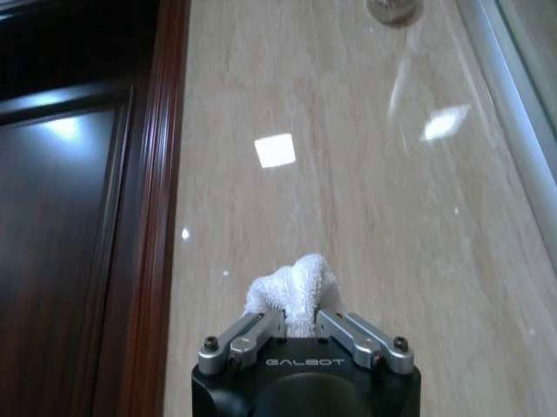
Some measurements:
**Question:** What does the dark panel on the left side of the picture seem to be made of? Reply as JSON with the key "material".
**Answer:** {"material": "wood"}

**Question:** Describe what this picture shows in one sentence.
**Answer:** A robot gripper holds a white cloth over a glossy beige, stone-like surface, with dark reddish-brown paneling on the left and a metallic strip on the right.

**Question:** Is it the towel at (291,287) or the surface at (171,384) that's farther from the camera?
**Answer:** the surface at (171,384)

